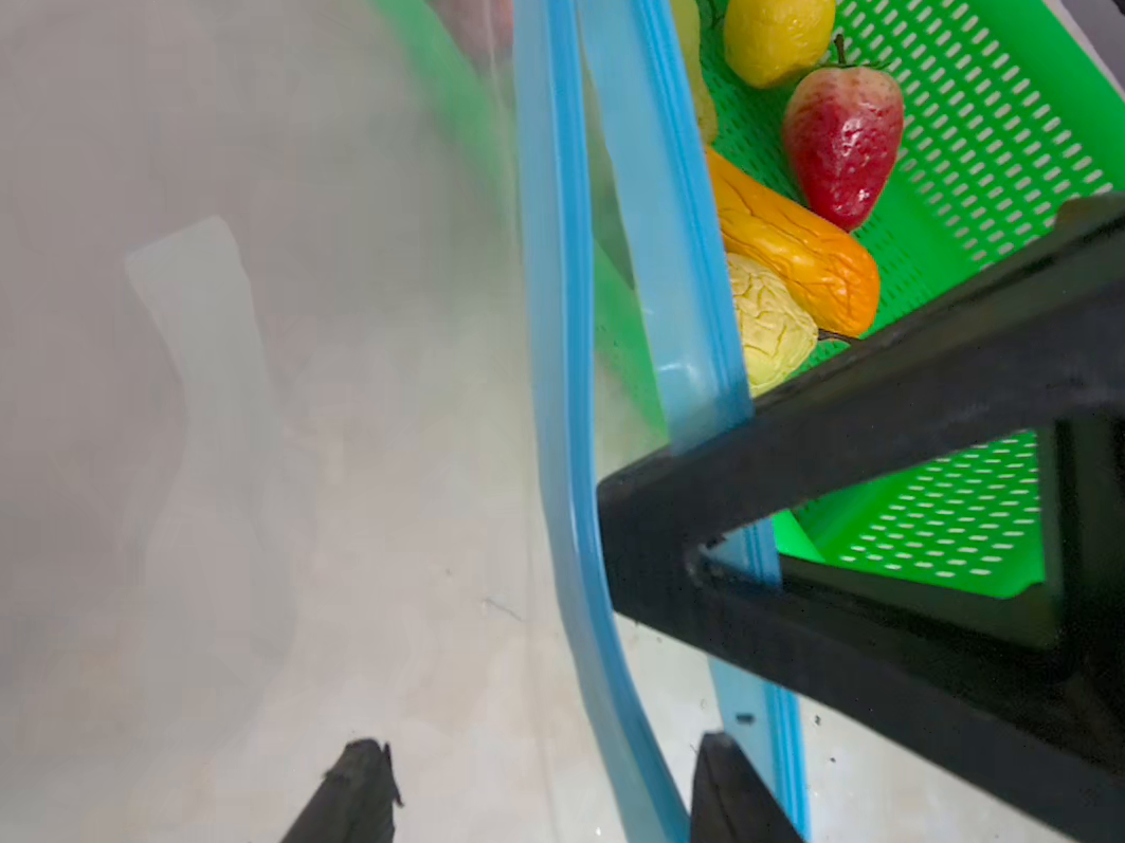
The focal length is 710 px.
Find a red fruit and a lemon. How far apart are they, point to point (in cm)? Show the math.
Red fruit: pixel (841, 124), depth ≈ 34.1 cm
Lemon: pixel (785, 0), depth ≈ 34.7 cm
Gap in the image plane ≈ 6.4 cm
Depth gap = 34.7 − 34.1 = 0.6 cm
Straight-line distance = √(gap in the image plane² + depth gap²) = √(6.4² + 0.6²) = 6.4 cm
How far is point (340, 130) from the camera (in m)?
0.335
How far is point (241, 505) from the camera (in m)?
0.281
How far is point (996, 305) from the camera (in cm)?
7.9
